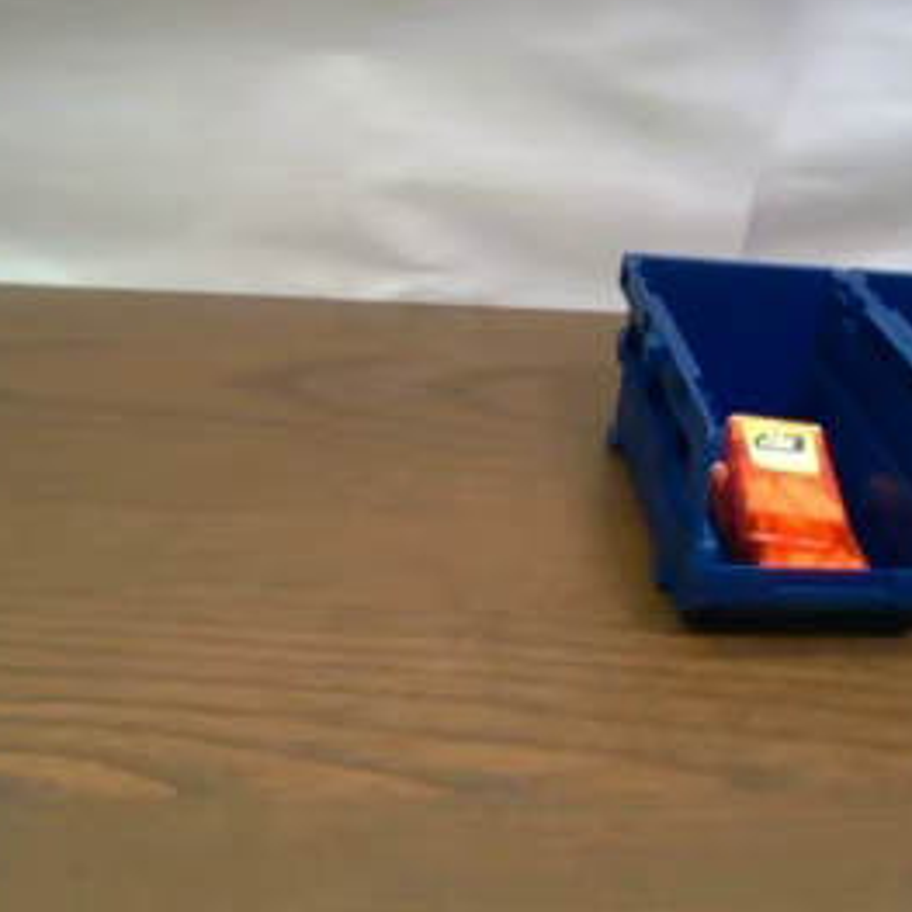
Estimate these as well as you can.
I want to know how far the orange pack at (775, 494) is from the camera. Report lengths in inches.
It's roughly 15.6 in from the lens.

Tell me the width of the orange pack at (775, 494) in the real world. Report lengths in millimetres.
The orange pack at (775, 494): about 44 mm.

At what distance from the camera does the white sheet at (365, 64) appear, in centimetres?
55.4 cm or so.

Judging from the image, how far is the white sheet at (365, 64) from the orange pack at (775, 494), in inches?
I get 12.1 in.

